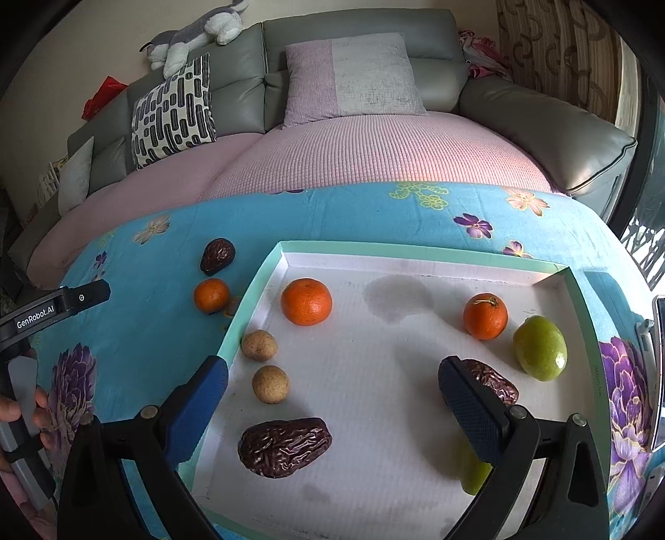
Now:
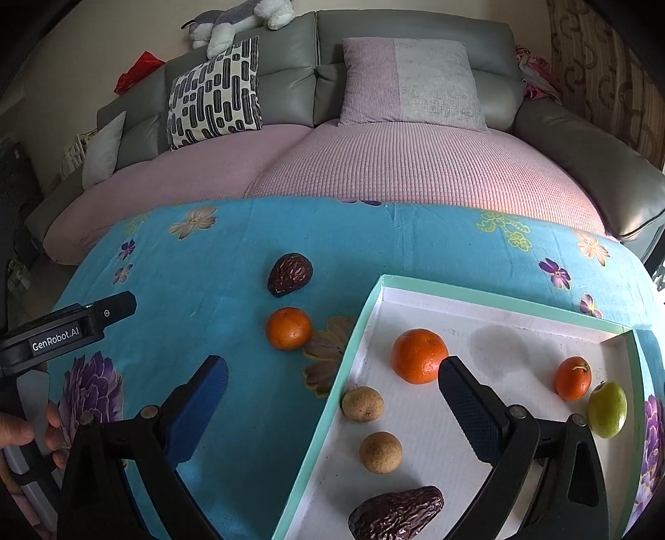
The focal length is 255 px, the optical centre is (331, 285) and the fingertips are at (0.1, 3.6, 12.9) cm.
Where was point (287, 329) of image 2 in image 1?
[206, 294]
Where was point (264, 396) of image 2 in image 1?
[193, 351]
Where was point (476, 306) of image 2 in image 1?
[370, 258]
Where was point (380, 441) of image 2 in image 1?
[264, 372]
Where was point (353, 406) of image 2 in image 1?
[246, 344]
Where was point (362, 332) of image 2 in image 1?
[261, 289]
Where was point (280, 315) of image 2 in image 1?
[202, 285]
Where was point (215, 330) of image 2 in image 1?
[162, 308]
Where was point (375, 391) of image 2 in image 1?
[265, 332]
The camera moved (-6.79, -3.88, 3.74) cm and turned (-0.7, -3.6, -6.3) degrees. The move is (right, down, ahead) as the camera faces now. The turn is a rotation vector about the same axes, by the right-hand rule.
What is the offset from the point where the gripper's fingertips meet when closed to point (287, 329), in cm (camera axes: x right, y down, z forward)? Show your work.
Same point in image 1: (206, 294)
Lens distortion: too large to triangulate
Estimated depth ≈ 18.4 cm
Right of the camera = (x - centre x) * depth / focal length = (287 - 331) * 18.4 / 255 = -3.2 cm
Down from the camera = (y - centre y) * depth / focal length = (329 - 285) * 18.4 / 255 = 3.2 cm
Offset = (right, down, depth) - fingertips = (-3.2, 3.2, 18.4) - (0.1, 3.6, 12.9) = (-3.3, -0.4, 5.5) cm
If I closed now, would that point be between the fingertips? no
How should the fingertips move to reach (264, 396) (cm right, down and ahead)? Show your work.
Same point in image 1: (193, 351)
Lens distortion: significant, but it mostly cancels in the depth
Corrected for the turn = (193, 351) rotated by (0.7, 3.6, 6.3) degrees = (207, 332)
Disparity in y = 332 - 396 = -64 px
Pixels from centre = 332 - 285 = 47 px
Depth = (focal length * move down - pixels from centre * move ahead) / disparity = (255 * (-3.88) - 47 * 3.74) / (-64) = (-989.4 - 175.78) / (-64) = -1165.18 / (-64) = 18.2 cm
Right of the camera ≈ -5.2 cm
Down from the camera ≈ 8.6 cm
Offset = (right, down, depth) - fingertips = (-5.2, 8.6, 18.2) - (0.1, 3.6, 12.9) = (-5.3, 5.0, 5.3) cm
If I closed now, would that point be between the fingertips? no
